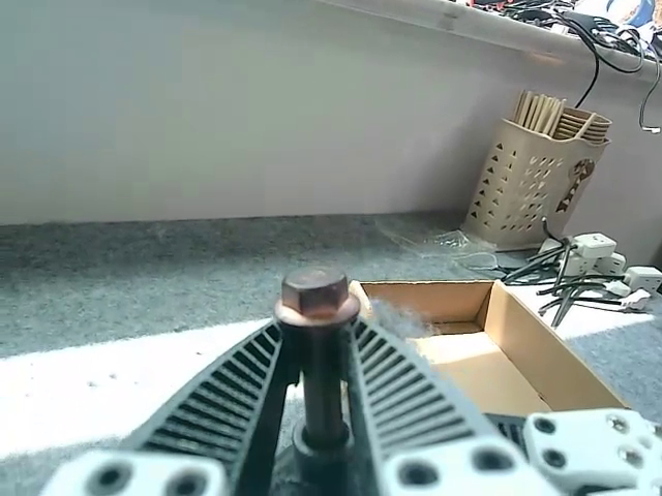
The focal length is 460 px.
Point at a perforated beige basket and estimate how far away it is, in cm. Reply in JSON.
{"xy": [536, 175], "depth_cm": 55.9}
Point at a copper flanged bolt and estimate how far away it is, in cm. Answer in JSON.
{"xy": [316, 299], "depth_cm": 12.0}
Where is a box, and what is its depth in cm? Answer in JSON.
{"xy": [494, 348], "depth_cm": 42.1}
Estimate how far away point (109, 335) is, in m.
0.336
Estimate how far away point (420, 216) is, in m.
0.650
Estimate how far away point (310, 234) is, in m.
0.537
